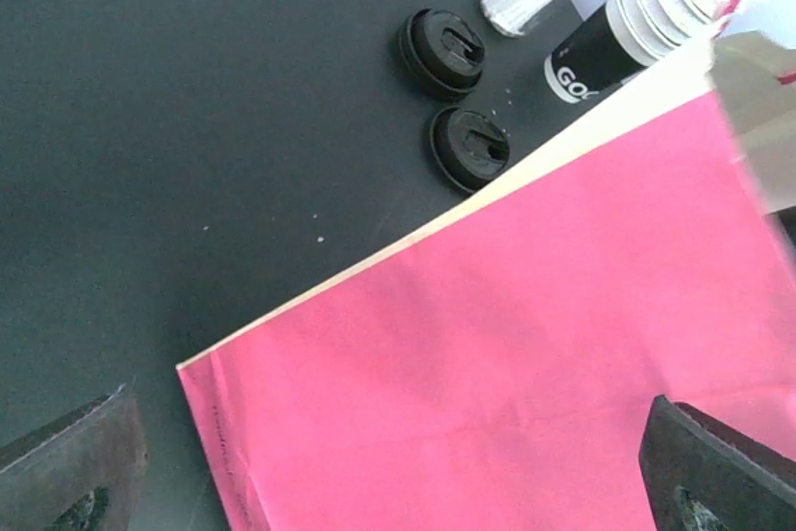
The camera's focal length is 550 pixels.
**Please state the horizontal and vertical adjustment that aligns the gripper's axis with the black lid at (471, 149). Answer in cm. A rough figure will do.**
6 cm right, 7 cm down.

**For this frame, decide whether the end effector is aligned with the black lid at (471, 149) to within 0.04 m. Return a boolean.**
False

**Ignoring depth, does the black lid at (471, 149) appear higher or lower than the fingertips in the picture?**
Higher.

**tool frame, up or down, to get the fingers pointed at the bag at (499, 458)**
Down.

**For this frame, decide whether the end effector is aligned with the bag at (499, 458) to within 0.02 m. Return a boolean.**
False

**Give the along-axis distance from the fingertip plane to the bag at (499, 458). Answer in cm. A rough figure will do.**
Roughly 3 cm.

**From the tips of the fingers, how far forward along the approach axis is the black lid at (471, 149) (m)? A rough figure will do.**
Roughly 0.39 m.

